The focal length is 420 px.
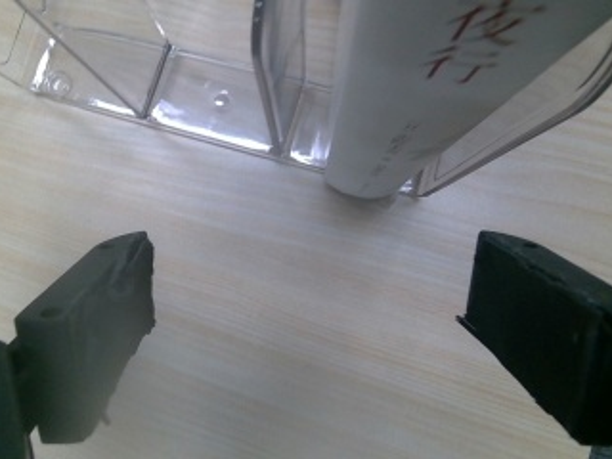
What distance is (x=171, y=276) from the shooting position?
0.224 metres

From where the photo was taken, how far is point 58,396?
0.063 meters

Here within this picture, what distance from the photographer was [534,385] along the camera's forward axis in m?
0.081

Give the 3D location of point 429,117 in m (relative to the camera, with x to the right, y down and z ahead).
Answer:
(0.031, -0.028, 0.106)

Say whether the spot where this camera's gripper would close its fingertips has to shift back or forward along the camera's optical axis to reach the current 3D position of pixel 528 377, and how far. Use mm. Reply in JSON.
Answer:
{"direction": "back", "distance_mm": 30}

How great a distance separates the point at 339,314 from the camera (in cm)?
22.0

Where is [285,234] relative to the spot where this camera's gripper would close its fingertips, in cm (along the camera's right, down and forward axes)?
(-1.1, -0.6, 11.1)

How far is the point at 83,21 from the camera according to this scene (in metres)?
0.237

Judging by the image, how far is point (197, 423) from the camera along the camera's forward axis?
8.53 inches

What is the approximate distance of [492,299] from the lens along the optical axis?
0.093m

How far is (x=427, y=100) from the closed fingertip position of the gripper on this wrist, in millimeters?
50

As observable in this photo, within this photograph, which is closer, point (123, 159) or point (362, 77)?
point (362, 77)

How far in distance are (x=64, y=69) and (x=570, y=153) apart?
0.937 feet

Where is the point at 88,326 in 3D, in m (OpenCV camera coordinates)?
(-0.036, 0.016, 0.067)

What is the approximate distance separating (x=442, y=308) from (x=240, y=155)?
5.29 inches

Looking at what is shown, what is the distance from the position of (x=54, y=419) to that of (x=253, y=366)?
16.1 centimetres

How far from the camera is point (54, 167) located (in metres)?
0.230

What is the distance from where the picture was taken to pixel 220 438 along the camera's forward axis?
21.6cm

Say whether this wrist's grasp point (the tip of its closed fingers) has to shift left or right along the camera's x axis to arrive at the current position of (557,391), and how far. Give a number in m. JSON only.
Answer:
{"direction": "right", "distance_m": 0.044}

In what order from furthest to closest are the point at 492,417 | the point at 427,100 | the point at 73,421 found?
the point at 492,417 > the point at 427,100 > the point at 73,421

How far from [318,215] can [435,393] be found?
0.356ft

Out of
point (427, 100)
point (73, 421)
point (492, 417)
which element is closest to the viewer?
point (73, 421)

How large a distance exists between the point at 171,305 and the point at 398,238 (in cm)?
12.8

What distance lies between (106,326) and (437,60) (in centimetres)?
7.9

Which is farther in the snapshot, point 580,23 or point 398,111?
point 398,111

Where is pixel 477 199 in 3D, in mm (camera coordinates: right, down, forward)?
(89, -15, 224)

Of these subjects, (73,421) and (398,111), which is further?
(398,111)
